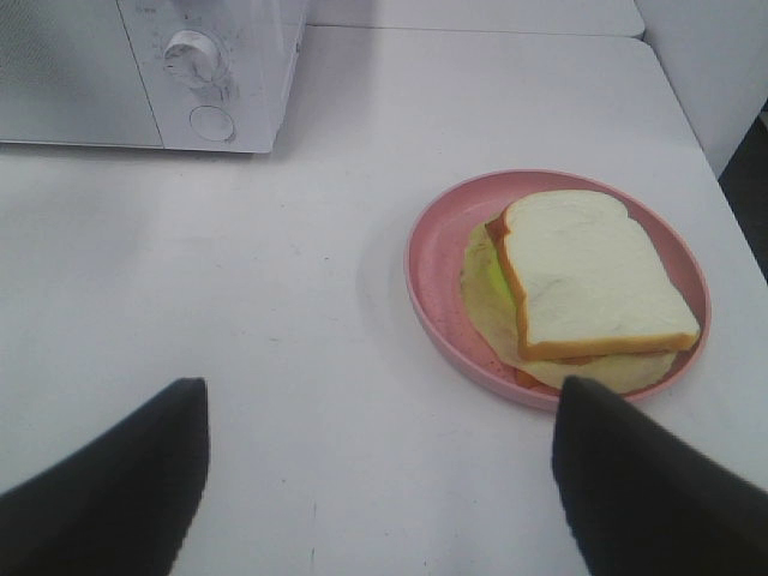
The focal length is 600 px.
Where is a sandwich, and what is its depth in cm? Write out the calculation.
Pixel: (569, 293)
Edge pixels: (515, 202), (624, 391)
Span in the image = √((624 − 515)² + (391 − 202)²) = 218 px
Real span ≈ 14.7 cm
Depth = focal length × real span / span in the image = 600 × 14.7 / 218 = 40.5 cm
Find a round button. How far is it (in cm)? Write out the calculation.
Pixel: (211, 123)
Edge pixels: (190, 123), (233, 123)
Span in the image = 233 − 190 = 43 px
Real span ≈ 3.5 cm
Depth = focal length × real span / span in the image = 600 × 3.5 / 43 = 48.8 cm
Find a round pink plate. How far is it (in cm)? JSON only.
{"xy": [438, 239], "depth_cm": 46.2}
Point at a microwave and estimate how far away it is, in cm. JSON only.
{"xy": [180, 75], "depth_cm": 43.7}
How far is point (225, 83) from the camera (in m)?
0.46
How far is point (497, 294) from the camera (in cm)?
40.3
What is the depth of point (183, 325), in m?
0.42
